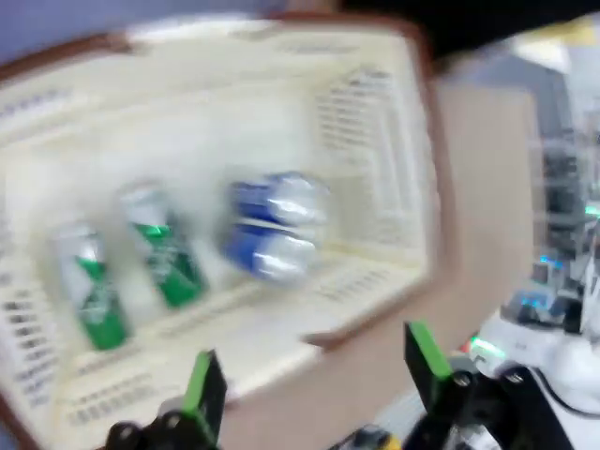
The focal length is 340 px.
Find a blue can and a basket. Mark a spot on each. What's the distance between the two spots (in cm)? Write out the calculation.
Blue can: at (288, 199), depth ≈ 29.7 cm
Basket: at (190, 97), depth ≈ 35.1 cm
Gap across the image ≈ 17.4 cm
Depth gap = 35.1 − 29.7 = 5.4 cm
Straight-line distance = √(gap across the image² + depth gap²) = √(17.4² + 5.4²) = 18.2 cm
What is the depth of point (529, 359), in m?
0.84
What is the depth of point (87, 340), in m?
0.32
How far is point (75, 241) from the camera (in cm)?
30.2
